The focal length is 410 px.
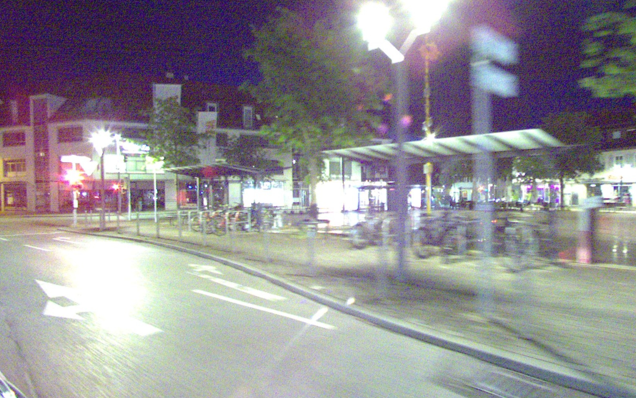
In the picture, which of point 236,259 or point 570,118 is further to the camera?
point 570,118

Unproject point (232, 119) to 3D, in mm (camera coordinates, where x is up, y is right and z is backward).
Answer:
(10287, -11217, -54914)

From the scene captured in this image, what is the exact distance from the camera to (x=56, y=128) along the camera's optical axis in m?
48.9

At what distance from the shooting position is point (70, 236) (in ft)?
61.5

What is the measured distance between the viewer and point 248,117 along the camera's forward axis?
55.6 meters

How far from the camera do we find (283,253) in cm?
1017

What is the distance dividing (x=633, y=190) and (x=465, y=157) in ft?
144

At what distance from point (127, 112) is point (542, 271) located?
50652 millimetres

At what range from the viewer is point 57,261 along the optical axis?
10.4m

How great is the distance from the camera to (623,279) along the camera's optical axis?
6282mm

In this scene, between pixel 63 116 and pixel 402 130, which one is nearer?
pixel 402 130

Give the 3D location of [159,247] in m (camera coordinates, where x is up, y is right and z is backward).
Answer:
(-1.50, -5.01, -13.31)

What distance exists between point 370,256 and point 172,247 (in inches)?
268

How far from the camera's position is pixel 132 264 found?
9896mm

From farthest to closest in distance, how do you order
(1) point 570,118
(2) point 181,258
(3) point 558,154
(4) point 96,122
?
(4) point 96,122 → (1) point 570,118 → (2) point 181,258 → (3) point 558,154

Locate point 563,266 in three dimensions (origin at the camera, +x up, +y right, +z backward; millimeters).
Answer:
(-1254, 4702, -7572)

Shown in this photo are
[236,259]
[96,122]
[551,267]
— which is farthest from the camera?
[96,122]

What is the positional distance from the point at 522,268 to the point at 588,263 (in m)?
1.87

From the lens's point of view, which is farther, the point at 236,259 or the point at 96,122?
the point at 96,122

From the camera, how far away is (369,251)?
10007 mm

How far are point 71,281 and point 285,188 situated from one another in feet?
163

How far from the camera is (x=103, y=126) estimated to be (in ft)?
155

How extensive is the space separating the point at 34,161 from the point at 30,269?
4976cm
